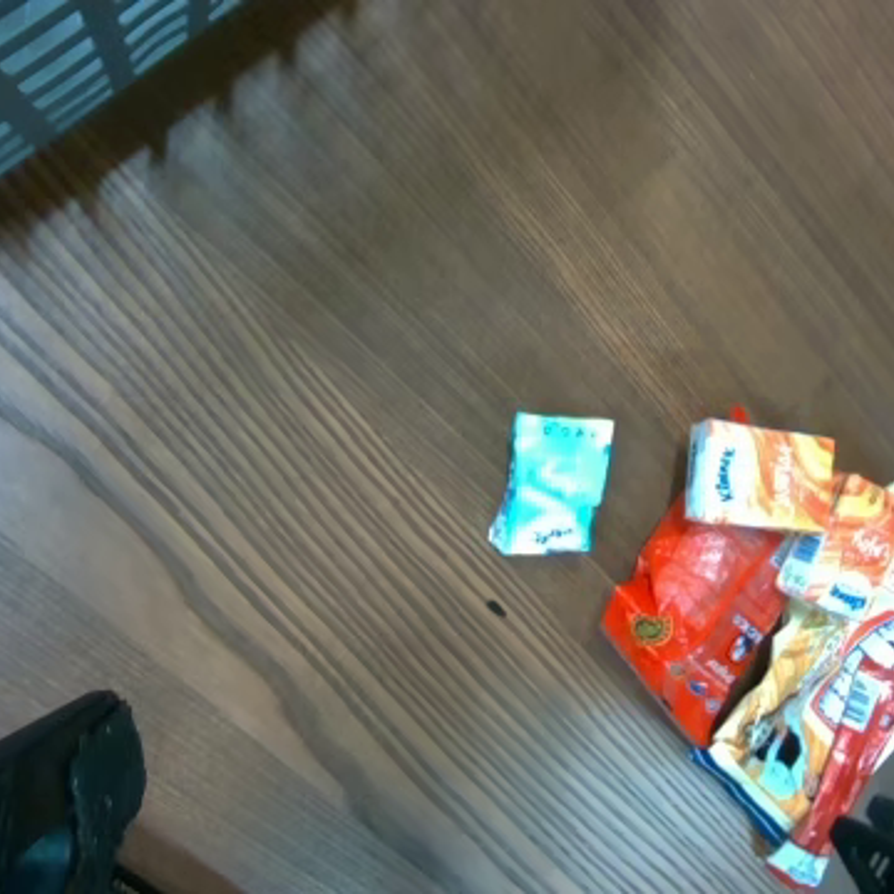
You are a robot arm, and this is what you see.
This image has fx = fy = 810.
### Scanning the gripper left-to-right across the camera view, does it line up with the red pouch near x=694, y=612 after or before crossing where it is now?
After

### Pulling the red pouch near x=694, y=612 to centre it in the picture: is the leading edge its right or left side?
Left

